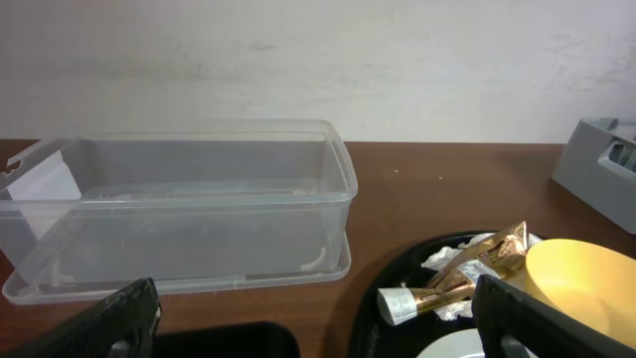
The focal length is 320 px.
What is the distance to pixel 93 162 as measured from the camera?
418mm

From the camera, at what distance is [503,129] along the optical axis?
65.4 cm

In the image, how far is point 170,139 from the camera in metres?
0.422

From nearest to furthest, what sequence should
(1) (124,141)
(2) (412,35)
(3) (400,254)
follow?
1. (3) (400,254)
2. (1) (124,141)
3. (2) (412,35)

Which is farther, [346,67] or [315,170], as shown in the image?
[346,67]

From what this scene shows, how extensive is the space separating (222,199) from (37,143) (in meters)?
0.244

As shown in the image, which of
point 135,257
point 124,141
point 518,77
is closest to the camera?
point 135,257

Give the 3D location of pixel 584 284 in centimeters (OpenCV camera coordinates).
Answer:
(26.0, 10.2, 31.1)

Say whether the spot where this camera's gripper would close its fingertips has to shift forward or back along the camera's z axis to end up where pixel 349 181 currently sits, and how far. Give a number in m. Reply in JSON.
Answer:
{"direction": "forward", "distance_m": 0.196}

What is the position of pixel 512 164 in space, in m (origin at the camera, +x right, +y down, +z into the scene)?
(0.356, -0.028, 0.587)

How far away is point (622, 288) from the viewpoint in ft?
0.950

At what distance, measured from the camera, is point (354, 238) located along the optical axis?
0.383 metres

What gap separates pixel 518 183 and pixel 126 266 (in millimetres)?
558

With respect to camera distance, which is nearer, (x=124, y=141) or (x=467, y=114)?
(x=124, y=141)

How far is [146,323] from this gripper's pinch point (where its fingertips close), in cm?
4.7

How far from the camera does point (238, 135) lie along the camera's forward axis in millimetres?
428

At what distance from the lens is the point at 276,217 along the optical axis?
0.279 m

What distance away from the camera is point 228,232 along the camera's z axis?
285 mm

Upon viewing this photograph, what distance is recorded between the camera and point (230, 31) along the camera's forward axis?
1.734ft

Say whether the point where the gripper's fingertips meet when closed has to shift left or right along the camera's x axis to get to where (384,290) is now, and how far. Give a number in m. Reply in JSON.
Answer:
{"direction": "right", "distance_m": 0.056}

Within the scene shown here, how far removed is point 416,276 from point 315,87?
0.386 m

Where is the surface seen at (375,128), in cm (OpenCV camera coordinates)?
(11.1, -10.0, 63.2)

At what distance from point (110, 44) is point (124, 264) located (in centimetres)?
41.1

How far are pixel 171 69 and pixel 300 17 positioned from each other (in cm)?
23.7

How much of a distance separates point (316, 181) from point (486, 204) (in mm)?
247

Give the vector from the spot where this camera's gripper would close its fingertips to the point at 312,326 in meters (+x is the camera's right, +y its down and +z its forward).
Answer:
(-0.004, 0.093, 0.182)

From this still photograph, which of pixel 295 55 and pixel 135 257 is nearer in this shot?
pixel 135 257
